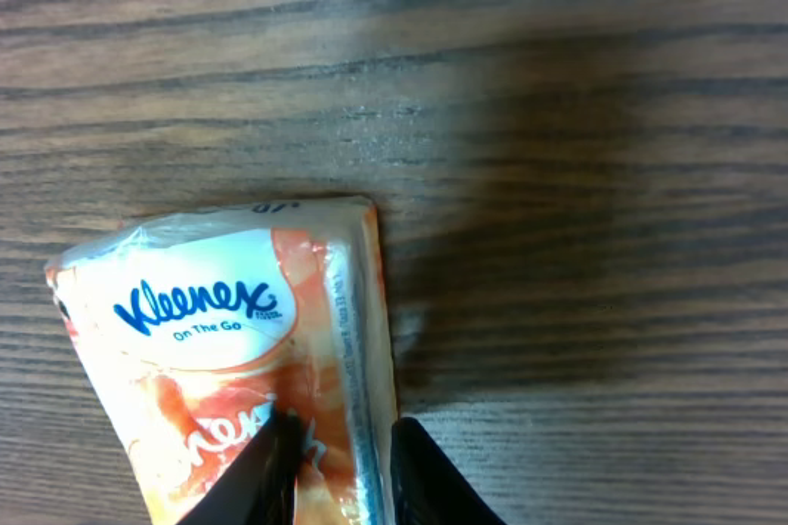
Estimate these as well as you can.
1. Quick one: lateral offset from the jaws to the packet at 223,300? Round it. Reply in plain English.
To line the gripper up with the packet at 223,300, it needs to move 2 centimetres left.
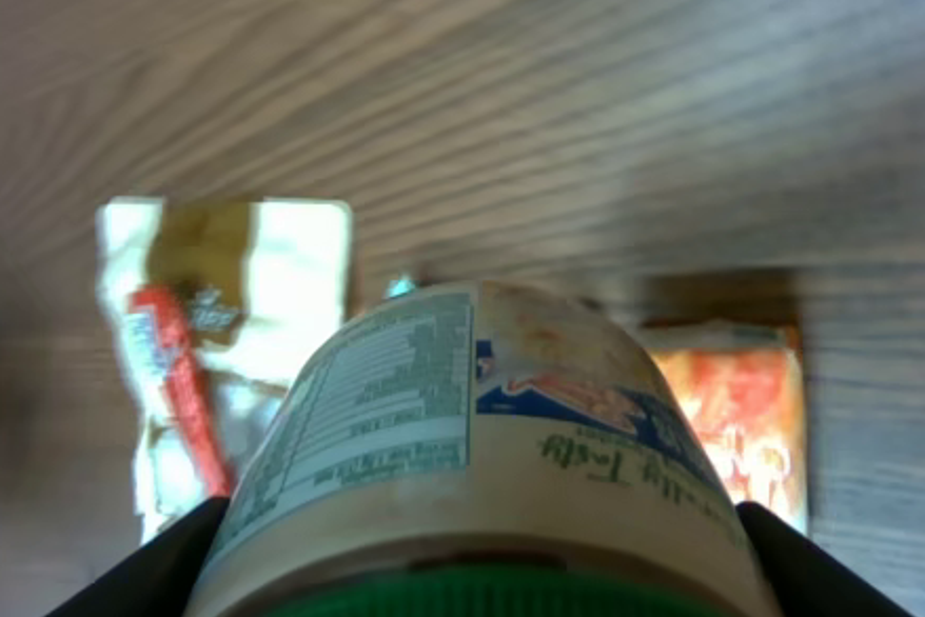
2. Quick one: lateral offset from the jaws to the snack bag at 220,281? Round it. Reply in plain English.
To line the gripper up with the snack bag at 220,281, it needs to move 12 centimetres left.
